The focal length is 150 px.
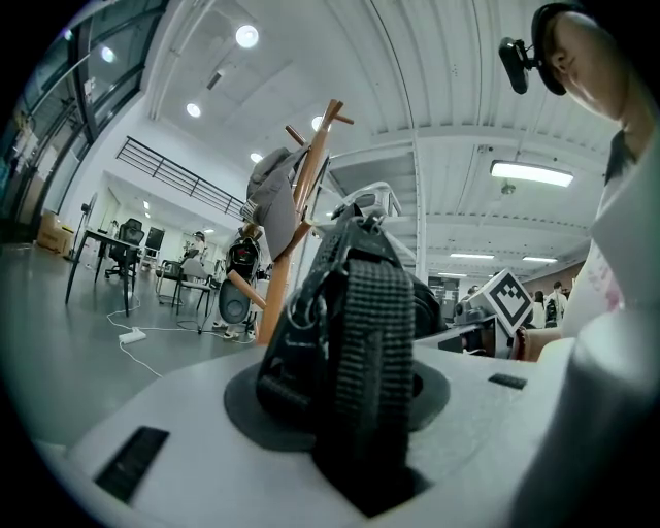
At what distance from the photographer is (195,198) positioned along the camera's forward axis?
406.6 cm

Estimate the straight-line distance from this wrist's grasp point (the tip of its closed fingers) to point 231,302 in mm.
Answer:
1645

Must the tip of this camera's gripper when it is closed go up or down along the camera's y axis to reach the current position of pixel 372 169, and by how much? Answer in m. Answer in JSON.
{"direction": "up", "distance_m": 0.629}

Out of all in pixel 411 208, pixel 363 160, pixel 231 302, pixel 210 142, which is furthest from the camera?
pixel 210 142

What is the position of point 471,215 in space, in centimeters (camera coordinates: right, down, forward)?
(276.3, -90.5, 241.1)

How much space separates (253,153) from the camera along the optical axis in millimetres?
4649

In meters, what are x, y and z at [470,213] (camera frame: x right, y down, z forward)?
(2.732, -0.922, 2.408)

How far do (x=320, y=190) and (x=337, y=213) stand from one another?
7.87 inches

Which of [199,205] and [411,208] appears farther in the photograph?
[199,205]

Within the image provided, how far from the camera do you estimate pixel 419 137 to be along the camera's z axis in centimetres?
124.5

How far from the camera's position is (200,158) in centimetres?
376.7

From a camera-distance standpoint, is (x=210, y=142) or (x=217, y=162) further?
(x=217, y=162)

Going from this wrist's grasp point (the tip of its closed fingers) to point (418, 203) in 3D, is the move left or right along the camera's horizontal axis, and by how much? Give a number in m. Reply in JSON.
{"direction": "right", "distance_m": 0.350}

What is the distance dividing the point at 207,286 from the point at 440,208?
4.259 m

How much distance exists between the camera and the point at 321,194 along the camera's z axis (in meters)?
0.907

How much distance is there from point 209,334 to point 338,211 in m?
1.916

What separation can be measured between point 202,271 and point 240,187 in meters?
4.817

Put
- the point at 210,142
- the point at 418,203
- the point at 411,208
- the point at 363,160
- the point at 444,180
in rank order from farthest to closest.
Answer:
the point at 210,142 → the point at 444,180 → the point at 411,208 → the point at 363,160 → the point at 418,203

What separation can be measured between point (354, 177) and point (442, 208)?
2572mm

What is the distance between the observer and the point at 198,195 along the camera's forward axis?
13.679 ft

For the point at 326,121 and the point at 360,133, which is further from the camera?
the point at 360,133

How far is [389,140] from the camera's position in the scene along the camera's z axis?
4.637 ft

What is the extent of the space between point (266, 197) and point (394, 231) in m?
0.655

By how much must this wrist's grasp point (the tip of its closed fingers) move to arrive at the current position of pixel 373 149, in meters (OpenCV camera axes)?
(0.237, -0.714, 0.679)

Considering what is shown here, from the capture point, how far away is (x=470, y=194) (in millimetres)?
1952

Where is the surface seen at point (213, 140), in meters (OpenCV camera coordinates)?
(-4.076, -4.140, 3.781)

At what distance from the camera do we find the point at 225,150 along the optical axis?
4269 mm
